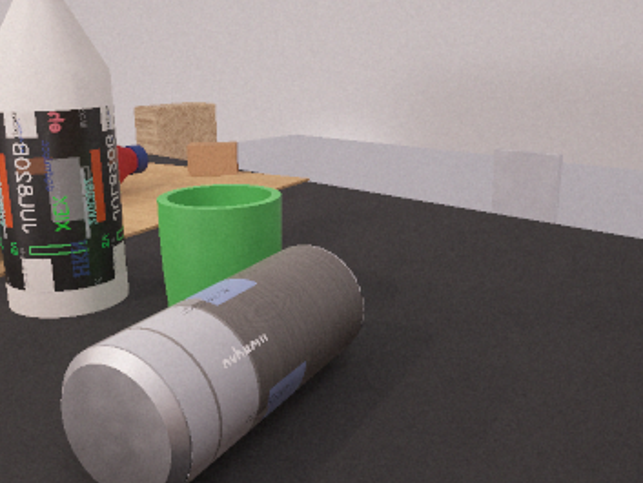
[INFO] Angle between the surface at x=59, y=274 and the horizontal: 90 degrees
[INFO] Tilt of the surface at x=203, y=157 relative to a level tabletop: 90 degrees
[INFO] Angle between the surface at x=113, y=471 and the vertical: 0 degrees
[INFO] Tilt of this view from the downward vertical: 75 degrees
